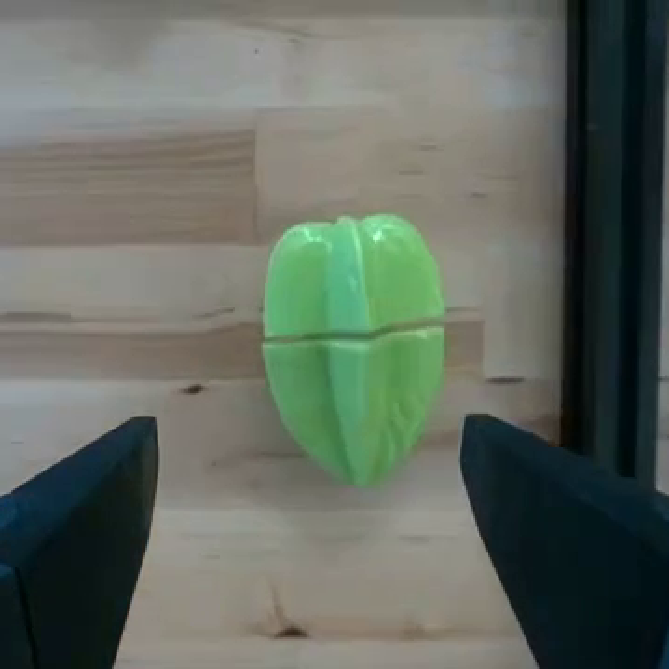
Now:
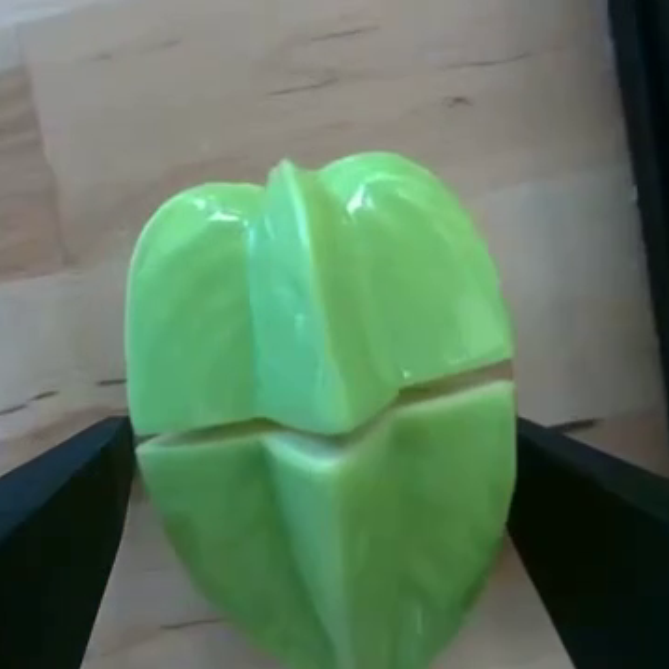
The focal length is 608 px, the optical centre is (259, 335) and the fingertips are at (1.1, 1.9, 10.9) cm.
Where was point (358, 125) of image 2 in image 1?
[425, 198]
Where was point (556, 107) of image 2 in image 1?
[528, 208]
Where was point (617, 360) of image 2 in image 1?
[540, 348]
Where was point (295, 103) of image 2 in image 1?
[393, 180]
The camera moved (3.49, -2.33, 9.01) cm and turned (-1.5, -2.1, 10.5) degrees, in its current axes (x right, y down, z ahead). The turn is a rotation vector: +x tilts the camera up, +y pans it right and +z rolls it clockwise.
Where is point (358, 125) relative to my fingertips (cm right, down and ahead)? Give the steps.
Match in image 1: (425, 198)
Lens distortion: small
Without the rotation = (425, 198) rotated by (1.5, 2.1, -10.5) degrees = (420, 149)
Disparity in x = 420 − 358 = 62 px
Pixels from centre = 420 − 259 = 161 px
Depth = (focal length × move right − pixels from centre × move ahead) / disparity = (608 × 3.49 − 161 × 9.01) / 62 = (2121.92 − 1450.61) / 62 = 671.31 / 62 = 10.8 cm
Right of the camera = (x − centre x) × depth / focal length = (358 − 259) × 10.8 / 608 = 1.8 cm
Down from the camera = (y − centre y) × depth / focal length = (125 − 335) × 10.8 / 608 = -3.7 cm
Offset = (right, down, depth) − fingertips = (1.8, -3.7, 10.8) − (1.1, 1.9, 10.9) = (0.7, -5.6, -0.1) cm
Between the fingers? no
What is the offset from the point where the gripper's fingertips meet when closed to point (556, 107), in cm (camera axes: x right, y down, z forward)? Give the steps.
Match in image 1: (528, 208)
Lens distortion: small
Without the rotation = (528, 208) rotated by (1.5, 2.1, -10.5) degrees = (527, 139)
Disparity in y = 139 − 107 = 32 px
Pixels from centre = 139 − 335 = -196 px
Depth = (focal length × move down − pixels from centre × move ahead) / disparity = (608 × (-2.33) − (-196) × 9.01) / 32 = (-1416.64 − (-1765.96)) / 32 = 349.32 / 32 = 10.9 cm
Right of the camera = (x − centre x) × depth / focal length = (556 − 259) × 10.9 / 608 = 5.3 cm
Down from the camera = (y − centre y) × depth / focal length = (107 − 335) × 10.9 / 608 = -4.1 cm
Offset = (right, down, depth) − fingertips = (5.3, -4.1, 10.9) − (1.1, 1.9, 10.9) = (4.2, -6.0, 0.0) cm
Between the fingers? no
